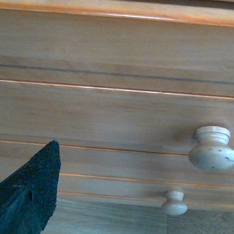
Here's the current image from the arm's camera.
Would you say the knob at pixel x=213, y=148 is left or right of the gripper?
Right.

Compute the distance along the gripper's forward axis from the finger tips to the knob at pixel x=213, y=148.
1.8 centimeters.

